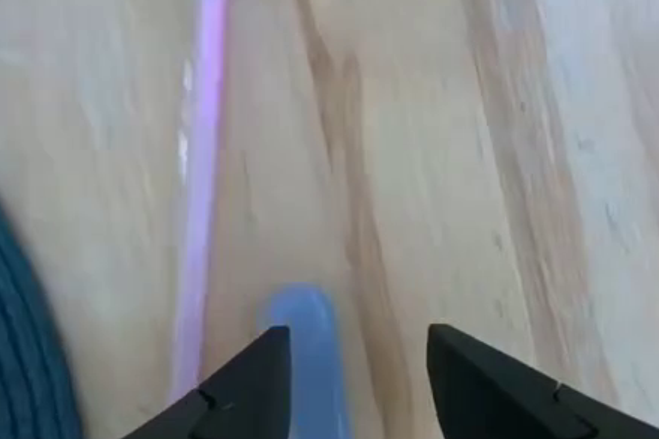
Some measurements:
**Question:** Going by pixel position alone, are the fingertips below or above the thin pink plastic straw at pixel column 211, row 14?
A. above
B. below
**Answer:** B

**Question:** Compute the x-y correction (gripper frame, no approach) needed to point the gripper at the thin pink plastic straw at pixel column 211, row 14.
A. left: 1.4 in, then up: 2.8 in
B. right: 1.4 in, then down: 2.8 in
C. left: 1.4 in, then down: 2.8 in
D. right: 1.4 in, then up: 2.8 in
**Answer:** A

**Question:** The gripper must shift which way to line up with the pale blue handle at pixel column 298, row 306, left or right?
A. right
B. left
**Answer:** B

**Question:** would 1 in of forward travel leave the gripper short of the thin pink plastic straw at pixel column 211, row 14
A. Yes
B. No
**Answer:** A

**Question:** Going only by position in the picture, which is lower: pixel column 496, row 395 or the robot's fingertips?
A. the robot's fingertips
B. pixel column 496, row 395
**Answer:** B

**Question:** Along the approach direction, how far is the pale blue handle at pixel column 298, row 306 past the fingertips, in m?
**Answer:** 0.015 m

